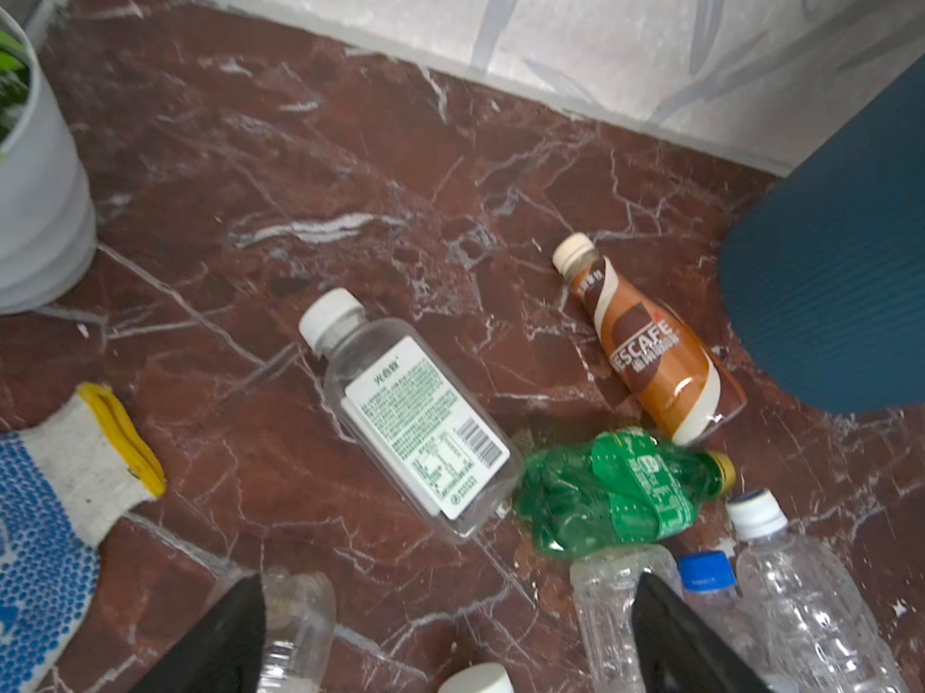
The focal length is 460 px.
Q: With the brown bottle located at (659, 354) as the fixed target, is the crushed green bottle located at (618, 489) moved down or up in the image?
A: Up
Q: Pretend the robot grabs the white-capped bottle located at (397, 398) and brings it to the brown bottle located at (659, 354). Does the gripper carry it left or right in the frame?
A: Right
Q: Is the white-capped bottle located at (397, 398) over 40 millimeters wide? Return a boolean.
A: True
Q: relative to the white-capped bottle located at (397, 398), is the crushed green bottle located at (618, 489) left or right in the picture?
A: Right
